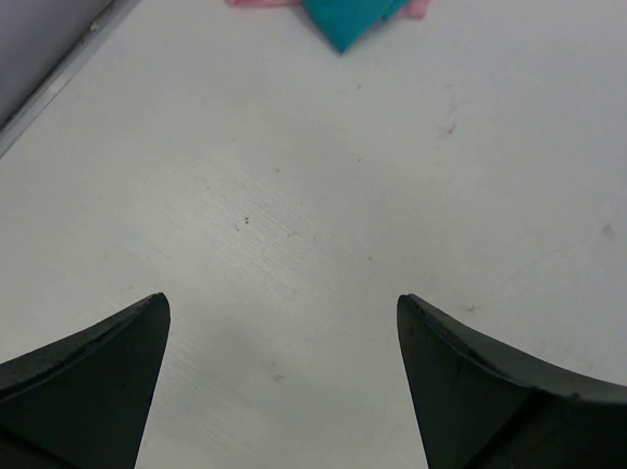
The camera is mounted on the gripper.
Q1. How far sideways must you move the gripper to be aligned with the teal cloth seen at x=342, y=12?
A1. 0.037 m right.

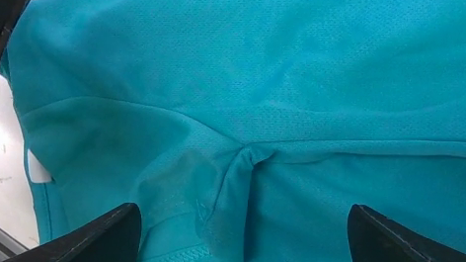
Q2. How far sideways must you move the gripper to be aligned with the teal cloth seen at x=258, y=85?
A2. 0.010 m right.

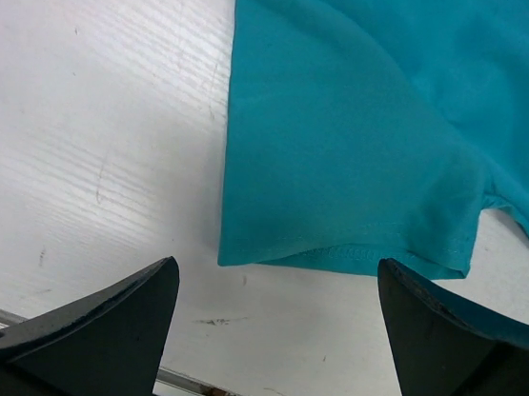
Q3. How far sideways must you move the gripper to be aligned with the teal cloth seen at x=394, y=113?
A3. 0.057 m right.

